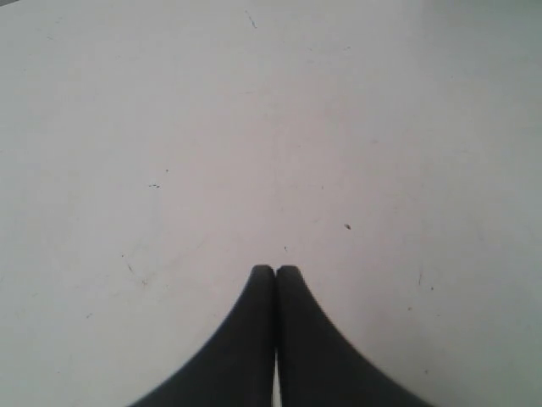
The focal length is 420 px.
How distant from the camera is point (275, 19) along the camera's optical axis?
46.1cm

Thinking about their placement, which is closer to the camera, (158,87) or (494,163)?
(494,163)

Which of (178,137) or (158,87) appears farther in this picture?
(158,87)

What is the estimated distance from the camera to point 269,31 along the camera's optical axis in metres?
0.45

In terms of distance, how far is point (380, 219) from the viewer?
274 mm

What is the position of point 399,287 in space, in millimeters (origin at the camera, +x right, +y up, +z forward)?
(74, -58, 239)

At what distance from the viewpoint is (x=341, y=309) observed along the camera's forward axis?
235mm

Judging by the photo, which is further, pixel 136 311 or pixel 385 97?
pixel 385 97

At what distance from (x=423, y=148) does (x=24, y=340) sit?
0.980 feet

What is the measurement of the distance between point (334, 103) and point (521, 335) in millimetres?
222

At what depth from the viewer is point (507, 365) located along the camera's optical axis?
202 millimetres

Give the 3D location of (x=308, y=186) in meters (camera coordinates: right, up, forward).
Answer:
(0.029, -0.002, 0.303)

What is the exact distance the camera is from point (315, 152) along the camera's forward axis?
32.6 centimetres

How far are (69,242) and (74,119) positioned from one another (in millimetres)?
148

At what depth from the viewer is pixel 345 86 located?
374 mm

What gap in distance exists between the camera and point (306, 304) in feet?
0.30

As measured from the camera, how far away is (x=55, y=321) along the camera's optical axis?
0.27 metres

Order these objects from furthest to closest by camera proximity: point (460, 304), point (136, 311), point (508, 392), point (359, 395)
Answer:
point (136, 311), point (460, 304), point (508, 392), point (359, 395)

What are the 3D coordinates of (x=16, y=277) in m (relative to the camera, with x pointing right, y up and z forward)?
(-0.179, -0.066, 0.299)

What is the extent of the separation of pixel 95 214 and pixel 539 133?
1.094 ft

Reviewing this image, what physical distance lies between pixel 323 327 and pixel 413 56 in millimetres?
358

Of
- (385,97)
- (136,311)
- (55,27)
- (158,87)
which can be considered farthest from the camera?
(55,27)

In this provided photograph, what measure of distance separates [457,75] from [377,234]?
0.589ft
